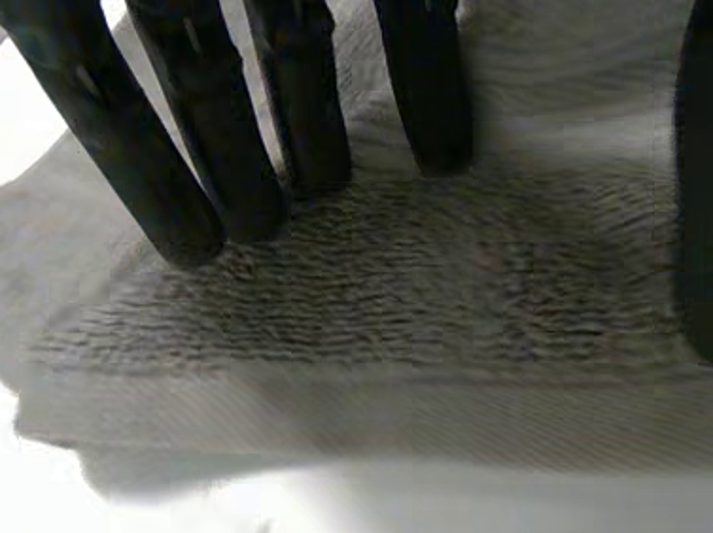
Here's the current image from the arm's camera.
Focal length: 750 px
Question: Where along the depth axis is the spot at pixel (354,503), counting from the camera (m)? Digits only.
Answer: 0.145

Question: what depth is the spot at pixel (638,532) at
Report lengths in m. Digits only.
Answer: 0.110

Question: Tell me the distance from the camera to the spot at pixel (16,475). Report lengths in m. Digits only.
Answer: 0.228

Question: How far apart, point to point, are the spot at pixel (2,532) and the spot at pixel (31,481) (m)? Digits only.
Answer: 0.016

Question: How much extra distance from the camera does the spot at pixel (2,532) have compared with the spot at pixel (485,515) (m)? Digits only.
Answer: 0.086

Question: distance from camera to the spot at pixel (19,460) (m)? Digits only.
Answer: 0.231

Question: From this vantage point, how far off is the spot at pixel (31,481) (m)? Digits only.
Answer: 0.221

